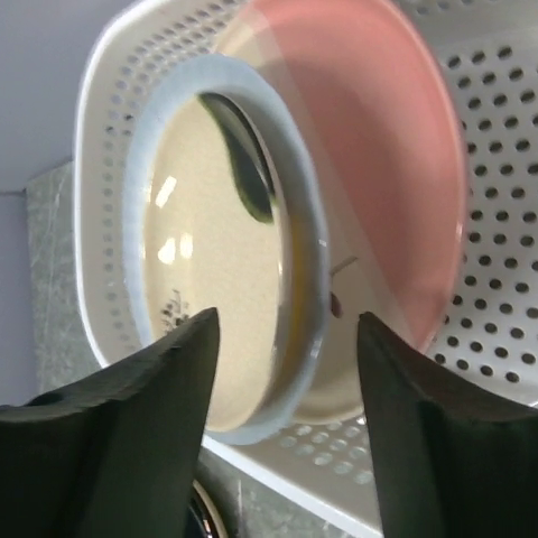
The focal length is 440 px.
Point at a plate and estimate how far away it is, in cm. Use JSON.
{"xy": [226, 230], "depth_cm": 20.6}
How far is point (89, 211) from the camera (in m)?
0.33
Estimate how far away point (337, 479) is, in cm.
19.0
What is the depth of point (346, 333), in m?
0.19
